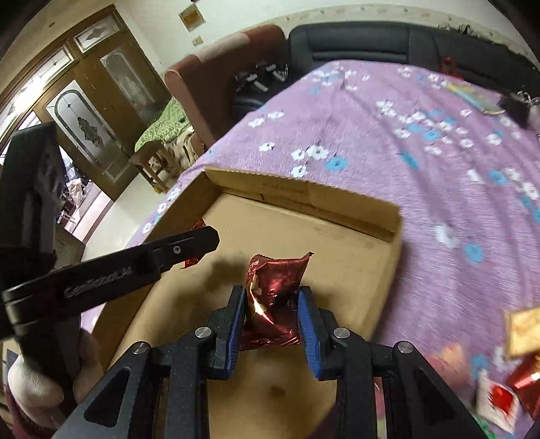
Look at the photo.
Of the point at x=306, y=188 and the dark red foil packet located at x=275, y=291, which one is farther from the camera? point at x=306, y=188
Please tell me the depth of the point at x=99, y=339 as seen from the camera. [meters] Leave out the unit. 0.15
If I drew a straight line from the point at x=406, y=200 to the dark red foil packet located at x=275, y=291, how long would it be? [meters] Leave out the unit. 0.14
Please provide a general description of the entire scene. A black gripper is positioned over an open cardboard box on a table covered with a purple floral cloth, with a shiny red packet between its jaws. Several small colourful items lie on the table to the right. A dark sofa and a wooden door with glass panels are visible in the background.
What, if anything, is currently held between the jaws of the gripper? A shiny red foil packet
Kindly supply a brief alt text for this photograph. Gripper holding red packet over cardboard box
